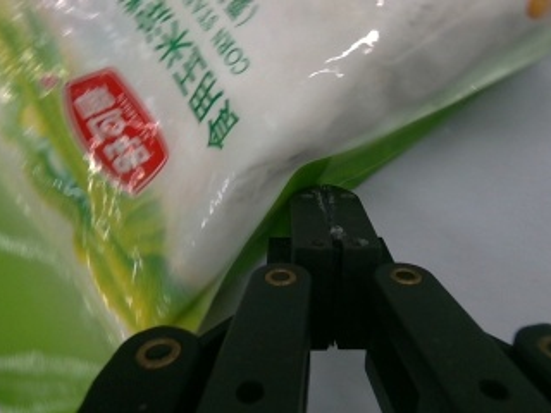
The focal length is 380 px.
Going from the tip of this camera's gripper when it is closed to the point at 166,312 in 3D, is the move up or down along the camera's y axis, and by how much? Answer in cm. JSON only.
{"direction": "down", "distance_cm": 2.5}

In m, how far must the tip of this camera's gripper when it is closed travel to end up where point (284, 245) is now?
0.024

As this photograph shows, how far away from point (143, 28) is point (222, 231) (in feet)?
0.262

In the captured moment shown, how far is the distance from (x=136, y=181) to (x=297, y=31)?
2.71 inches

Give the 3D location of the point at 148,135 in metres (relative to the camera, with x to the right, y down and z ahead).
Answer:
(-0.041, -0.023, 0.124)

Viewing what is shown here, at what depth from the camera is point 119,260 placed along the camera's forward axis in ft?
0.407

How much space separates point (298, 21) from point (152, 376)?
0.090 m

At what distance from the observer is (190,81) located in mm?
113

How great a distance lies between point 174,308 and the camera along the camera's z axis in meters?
0.112

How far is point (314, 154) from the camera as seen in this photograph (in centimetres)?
10.0

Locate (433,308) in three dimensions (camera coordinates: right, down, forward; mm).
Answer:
(27, 18, 63)

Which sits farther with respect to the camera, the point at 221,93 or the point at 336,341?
the point at 221,93

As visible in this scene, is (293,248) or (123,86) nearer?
(293,248)

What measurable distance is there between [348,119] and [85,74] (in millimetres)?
103

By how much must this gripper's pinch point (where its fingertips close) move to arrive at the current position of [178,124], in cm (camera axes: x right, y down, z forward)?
(-4.5, -3.1, 0.5)

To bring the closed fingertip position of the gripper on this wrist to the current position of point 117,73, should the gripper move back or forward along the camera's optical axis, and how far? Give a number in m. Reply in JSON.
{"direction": "forward", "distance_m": 0.022}

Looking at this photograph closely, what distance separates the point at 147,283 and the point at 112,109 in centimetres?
6.2

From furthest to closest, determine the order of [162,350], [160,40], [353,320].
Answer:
[160,40] > [353,320] > [162,350]

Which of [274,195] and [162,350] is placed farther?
[274,195]

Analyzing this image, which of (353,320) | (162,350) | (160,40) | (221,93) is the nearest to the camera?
(162,350)

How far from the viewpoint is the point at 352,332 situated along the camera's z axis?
0.268 ft

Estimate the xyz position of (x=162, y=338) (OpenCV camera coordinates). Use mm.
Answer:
(-18, 22, 62)

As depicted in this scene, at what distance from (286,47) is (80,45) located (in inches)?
3.58

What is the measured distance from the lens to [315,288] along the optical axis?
8.2cm

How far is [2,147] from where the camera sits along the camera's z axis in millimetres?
154

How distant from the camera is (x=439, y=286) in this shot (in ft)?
0.228

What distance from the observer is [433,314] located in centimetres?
6.2
